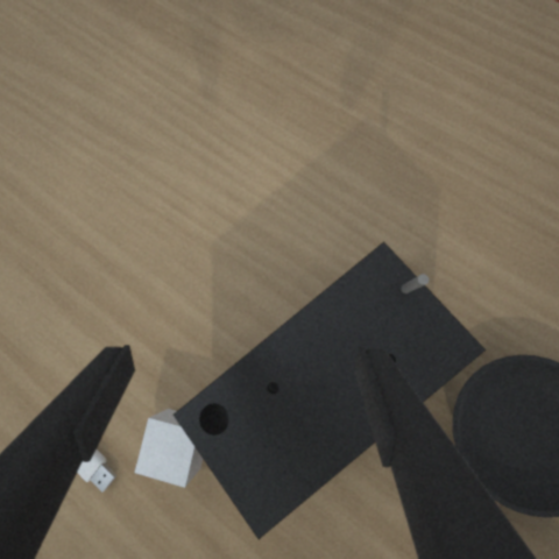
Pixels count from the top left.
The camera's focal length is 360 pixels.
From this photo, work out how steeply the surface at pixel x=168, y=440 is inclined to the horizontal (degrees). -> Approximately 0 deg.
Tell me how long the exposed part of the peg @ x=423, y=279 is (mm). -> Approximately 25 mm.
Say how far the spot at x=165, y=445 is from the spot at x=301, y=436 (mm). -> Approximately 92 mm.
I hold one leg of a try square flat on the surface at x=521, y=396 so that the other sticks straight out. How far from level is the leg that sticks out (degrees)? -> Approximately 90 deg.
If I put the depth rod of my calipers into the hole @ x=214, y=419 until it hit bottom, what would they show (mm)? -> Approximately 16 mm.
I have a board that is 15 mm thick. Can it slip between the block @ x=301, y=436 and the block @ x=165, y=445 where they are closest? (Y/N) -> N.
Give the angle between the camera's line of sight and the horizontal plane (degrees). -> Approximately 79 deg.
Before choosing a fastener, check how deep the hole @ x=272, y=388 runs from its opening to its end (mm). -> Approximately 8 mm.
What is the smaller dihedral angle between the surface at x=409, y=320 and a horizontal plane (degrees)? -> Approximately 0 deg.
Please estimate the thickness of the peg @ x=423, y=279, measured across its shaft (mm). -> Approximately 4 mm.
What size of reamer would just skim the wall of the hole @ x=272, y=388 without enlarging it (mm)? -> Approximately 6 mm.
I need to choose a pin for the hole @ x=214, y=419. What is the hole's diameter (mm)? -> Approximately 14 mm.
